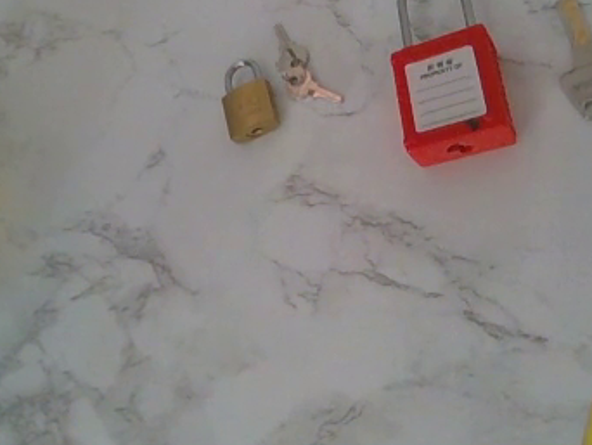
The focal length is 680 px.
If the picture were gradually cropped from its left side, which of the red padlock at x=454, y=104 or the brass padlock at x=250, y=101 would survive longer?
The red padlock
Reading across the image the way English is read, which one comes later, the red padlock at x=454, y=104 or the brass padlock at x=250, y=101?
The red padlock
